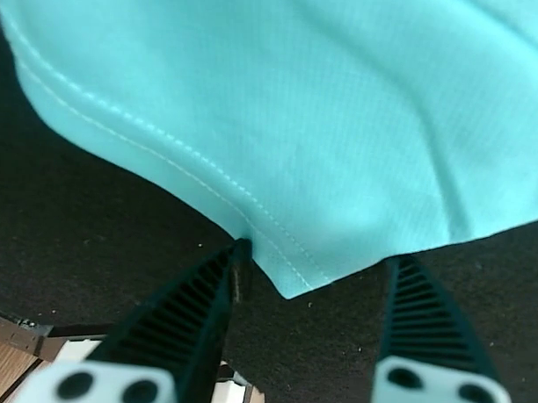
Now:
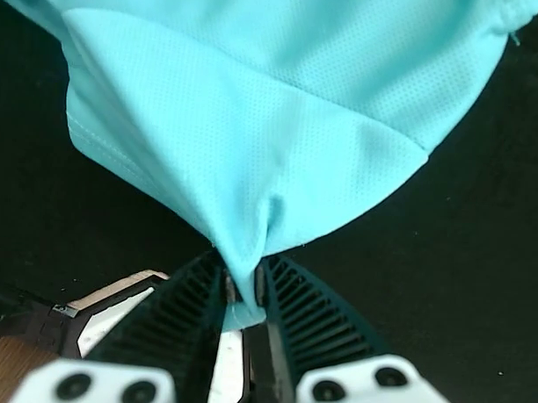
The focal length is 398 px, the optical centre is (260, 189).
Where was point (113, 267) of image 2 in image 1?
[94, 311]
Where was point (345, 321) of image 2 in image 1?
on the gripper
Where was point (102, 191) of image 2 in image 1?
[74, 241]
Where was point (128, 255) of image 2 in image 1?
[112, 305]
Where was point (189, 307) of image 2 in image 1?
on the gripper
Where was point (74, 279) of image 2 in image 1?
[46, 310]
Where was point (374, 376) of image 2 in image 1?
on the gripper
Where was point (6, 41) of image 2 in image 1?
out of view
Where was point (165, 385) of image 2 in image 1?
on the gripper
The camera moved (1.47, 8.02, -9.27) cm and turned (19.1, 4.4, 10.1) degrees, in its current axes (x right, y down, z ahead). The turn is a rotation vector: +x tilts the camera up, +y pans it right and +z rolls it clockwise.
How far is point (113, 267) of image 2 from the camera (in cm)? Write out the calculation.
In image 1: (94, 311)
Lens distortion: small
With the camera's turn undone = (94, 311) rotated by (-19.1, -4.4, -10.1) degrees = (62, 528)
Parallax in y = 528 − 267 = 261 px
Pixels from centre = 528 − 189 = 339 px
Depth = (focal length × move down − pixels from centre × move ahead) ÷ parallax = (398 × 8.02 − 339 × (-9.27)) ÷ 261 = (3191.96 − (-3142.53)) ÷ 261 = 6334.49 ÷ 261 = 24.3 cm
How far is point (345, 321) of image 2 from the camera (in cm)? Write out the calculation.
In image 1: it moves with the camera, so can't triangulate
Depth by eye ≈ 9.6 cm
